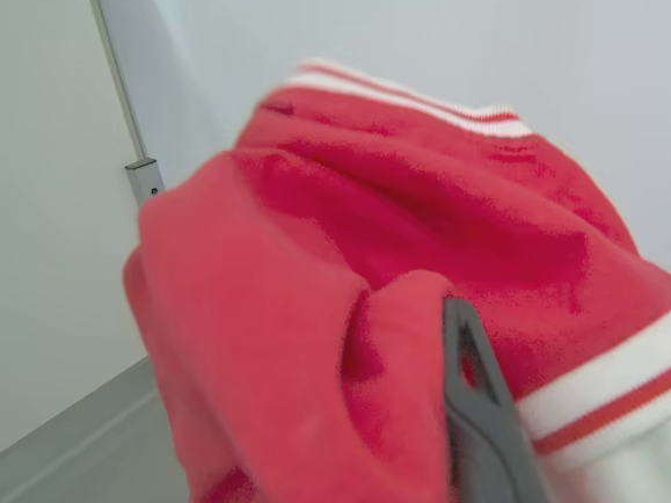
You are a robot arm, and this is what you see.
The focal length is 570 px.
pixel column 562, row 122 depth: 24.9 in
point-to-point distance pixel column 639, row 68–pixel column 637, row 109: 1.7 in
pixel column 639, row 68 distance from viewpoint: 21.8 in
d(pixel column 663, row 82, pixel column 15, row 409): 34.2 in
pixel column 27, row 8 to pixel column 247, row 89 straight line: 11.8 in
sensor-to-pixel column 637, row 109 distance: 22.5 in
pixel column 15, row 409 range from camera: 31.2 in
